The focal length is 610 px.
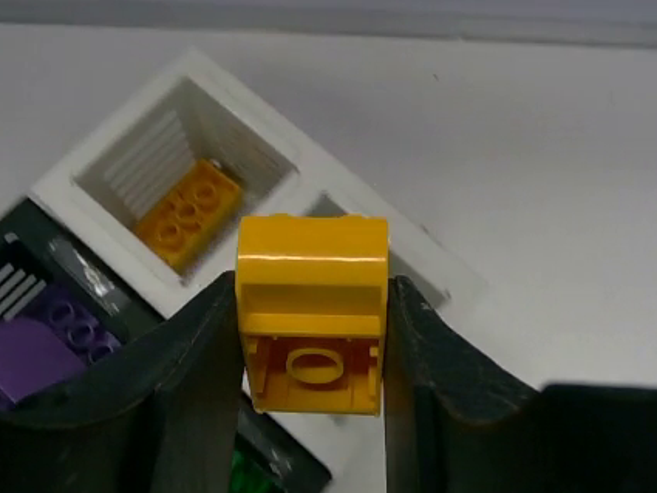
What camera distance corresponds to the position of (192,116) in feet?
1.066

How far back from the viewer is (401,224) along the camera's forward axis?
27.8 cm

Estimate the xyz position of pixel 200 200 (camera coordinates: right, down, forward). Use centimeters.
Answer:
(-7.8, -2.8, 36.5)

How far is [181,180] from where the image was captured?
366 mm

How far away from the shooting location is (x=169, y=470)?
0.269 ft

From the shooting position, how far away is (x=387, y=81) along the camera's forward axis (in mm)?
440

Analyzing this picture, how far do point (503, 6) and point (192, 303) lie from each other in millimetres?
423

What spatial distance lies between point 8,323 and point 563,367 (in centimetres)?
32.6

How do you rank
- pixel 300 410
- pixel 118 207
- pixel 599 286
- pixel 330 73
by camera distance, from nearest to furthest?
pixel 300 410 < pixel 118 207 < pixel 599 286 < pixel 330 73

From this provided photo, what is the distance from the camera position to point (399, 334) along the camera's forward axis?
0.345 ft

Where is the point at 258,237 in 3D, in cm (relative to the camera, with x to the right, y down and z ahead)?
(-1.5, -0.2, 12.7)

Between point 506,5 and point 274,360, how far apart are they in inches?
16.11

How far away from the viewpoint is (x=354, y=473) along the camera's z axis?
14.62 inches

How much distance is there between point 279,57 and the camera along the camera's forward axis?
443 millimetres

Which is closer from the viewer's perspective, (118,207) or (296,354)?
(296,354)

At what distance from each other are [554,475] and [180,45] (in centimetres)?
45.3

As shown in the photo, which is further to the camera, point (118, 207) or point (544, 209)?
point (544, 209)

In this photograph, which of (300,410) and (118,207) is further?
(118,207)

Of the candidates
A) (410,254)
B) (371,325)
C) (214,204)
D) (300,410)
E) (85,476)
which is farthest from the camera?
(214,204)

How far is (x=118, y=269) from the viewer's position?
26.7 centimetres

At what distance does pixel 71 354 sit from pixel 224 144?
0.136 metres

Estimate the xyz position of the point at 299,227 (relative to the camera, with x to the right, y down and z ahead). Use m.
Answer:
(-0.006, -0.004, 0.129)

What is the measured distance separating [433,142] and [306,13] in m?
0.141
